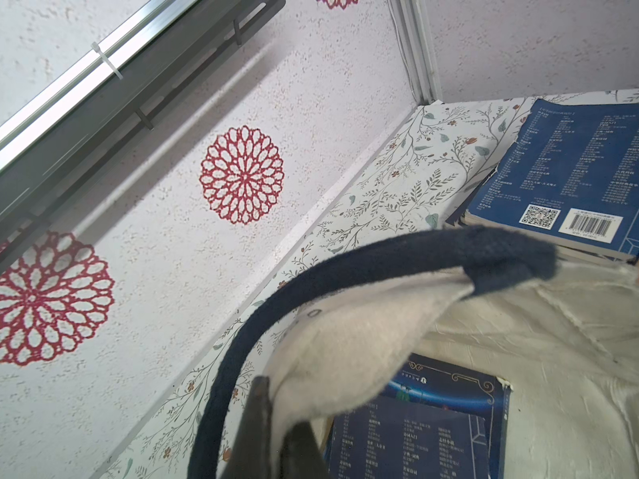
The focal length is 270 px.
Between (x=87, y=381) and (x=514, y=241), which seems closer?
(x=514, y=241)

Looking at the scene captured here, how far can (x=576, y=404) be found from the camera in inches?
9.88

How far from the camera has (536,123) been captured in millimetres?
376

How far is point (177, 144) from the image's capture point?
1.294ft

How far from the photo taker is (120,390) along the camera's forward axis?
451 mm

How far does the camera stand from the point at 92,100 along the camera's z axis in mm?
296

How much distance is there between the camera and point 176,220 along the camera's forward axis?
430 mm

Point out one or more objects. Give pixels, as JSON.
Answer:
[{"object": "navy handle", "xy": [372, 265]}]

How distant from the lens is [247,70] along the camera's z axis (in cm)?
42.1

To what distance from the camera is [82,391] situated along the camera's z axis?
0.413m

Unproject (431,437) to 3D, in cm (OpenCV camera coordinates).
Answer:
(9.9, 16.9, 26.4)

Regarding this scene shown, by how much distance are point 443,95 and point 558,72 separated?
0.661 feet

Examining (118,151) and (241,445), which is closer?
(241,445)

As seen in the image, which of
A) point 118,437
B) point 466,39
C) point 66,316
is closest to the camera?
point 66,316

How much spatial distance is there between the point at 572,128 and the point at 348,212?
311 mm

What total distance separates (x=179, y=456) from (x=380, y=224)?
1.571 feet

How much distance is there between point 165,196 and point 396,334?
17.16 inches

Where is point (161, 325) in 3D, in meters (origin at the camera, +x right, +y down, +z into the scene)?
(-0.297, 0.151, 0.468)
